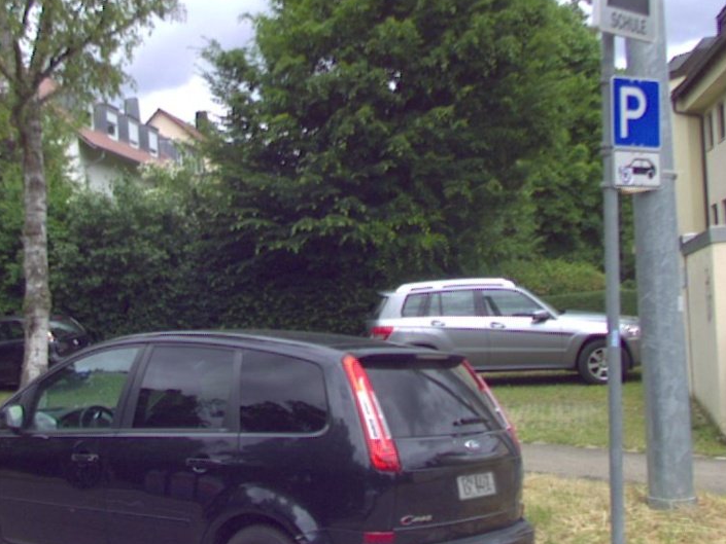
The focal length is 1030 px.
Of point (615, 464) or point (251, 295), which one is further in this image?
point (251, 295)

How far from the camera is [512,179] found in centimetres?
2394

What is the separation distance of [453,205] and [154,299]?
23.4ft

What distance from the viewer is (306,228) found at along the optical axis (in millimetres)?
22068

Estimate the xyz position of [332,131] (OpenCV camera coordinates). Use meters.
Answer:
(-0.74, -2.96, 22.71)

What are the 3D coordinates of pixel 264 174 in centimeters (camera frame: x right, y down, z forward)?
(-238, -223, 2428)

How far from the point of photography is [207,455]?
5.18m

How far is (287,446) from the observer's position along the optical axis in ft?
16.6

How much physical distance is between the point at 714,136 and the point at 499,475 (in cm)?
2875

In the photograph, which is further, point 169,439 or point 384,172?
point 384,172

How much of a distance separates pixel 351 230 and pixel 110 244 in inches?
222

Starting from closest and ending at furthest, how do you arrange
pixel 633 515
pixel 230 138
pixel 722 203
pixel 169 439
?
pixel 169 439
pixel 633 515
pixel 230 138
pixel 722 203

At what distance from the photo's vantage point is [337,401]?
491cm

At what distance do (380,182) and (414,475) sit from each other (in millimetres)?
18811

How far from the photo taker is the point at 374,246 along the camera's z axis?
2335 cm

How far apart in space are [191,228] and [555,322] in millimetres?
10933

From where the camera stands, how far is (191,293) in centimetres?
2384

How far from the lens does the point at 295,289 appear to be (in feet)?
80.0

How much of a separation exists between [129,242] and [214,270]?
2187 mm

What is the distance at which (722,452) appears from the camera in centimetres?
1076

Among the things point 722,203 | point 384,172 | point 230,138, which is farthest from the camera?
point 722,203

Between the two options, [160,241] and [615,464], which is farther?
[160,241]

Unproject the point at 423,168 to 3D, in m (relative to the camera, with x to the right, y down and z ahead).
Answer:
(1.22, -2.19, 22.94)
